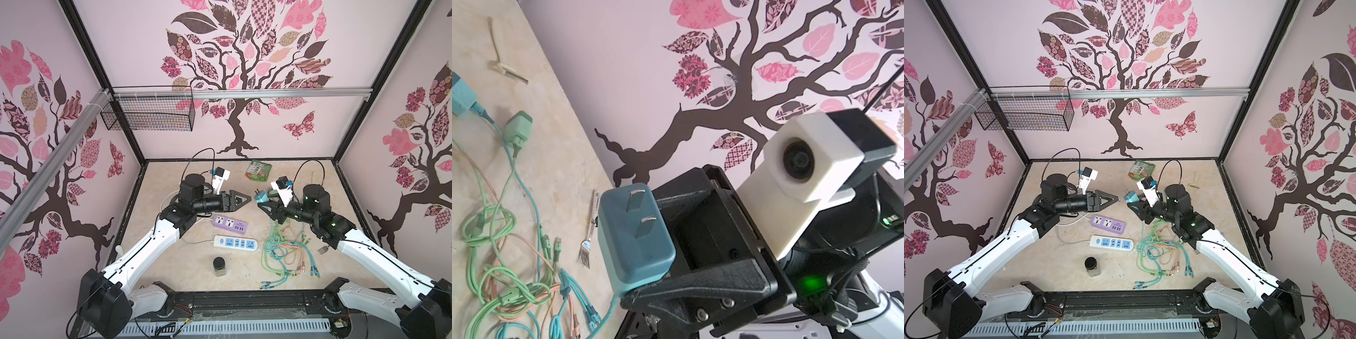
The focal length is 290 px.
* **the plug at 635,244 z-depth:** 4.9 in
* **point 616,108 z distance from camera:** 28.8 in
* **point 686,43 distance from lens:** 26.3 in
